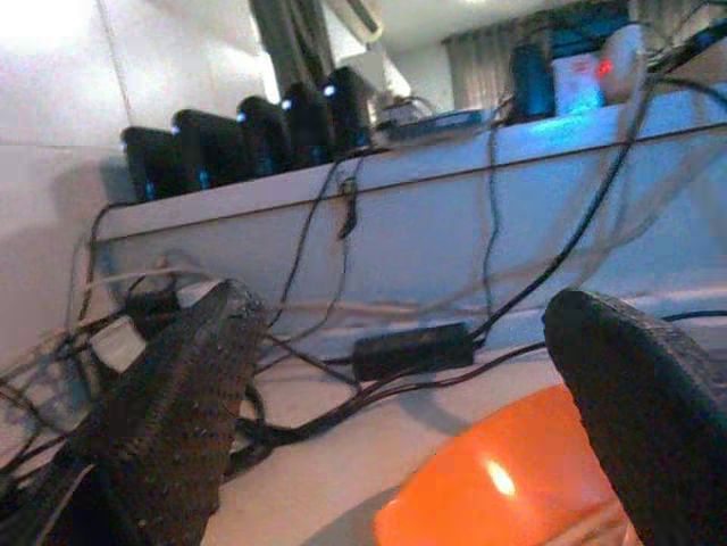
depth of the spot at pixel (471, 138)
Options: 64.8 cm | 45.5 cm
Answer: 45.5 cm
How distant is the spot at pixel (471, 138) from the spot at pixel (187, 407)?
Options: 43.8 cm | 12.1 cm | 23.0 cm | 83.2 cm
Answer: 43.8 cm
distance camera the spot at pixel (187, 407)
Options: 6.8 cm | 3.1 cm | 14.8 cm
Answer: 6.8 cm
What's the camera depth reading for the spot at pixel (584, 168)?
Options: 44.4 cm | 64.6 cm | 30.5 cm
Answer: 44.4 cm
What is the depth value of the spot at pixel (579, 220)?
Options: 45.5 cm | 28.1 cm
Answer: 45.5 cm
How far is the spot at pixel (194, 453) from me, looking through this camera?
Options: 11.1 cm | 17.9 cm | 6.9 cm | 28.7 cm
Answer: 6.9 cm
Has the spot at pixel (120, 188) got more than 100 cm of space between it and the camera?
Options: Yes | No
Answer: No
